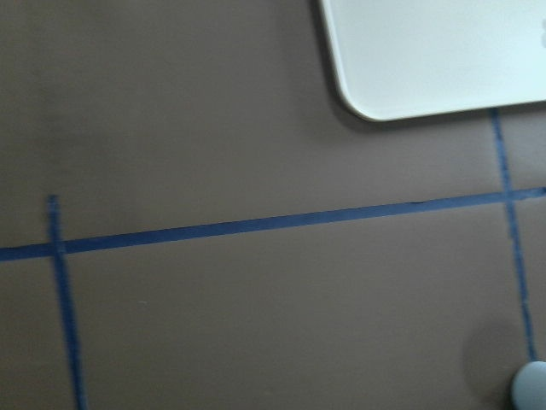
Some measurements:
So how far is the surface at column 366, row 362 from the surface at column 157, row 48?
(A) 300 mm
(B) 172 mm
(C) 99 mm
(A)
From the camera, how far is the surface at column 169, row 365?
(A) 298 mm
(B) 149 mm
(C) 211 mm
(A)
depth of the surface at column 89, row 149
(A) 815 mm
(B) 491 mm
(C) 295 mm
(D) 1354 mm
(C)
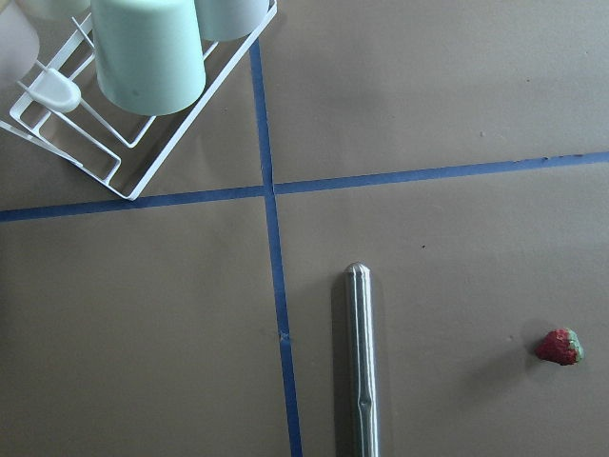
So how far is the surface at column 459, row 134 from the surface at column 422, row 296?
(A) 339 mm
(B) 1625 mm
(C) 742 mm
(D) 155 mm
(D)
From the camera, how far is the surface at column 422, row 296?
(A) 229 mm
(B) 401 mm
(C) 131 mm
(B)
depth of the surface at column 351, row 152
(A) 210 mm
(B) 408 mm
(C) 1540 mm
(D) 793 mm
(B)
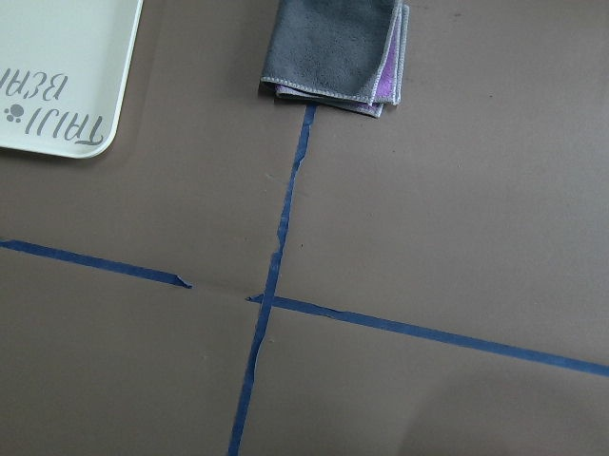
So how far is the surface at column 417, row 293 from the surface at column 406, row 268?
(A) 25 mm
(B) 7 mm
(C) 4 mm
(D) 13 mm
(A)
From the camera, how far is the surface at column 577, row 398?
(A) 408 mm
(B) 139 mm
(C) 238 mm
(A)
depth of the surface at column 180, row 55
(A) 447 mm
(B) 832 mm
(A)
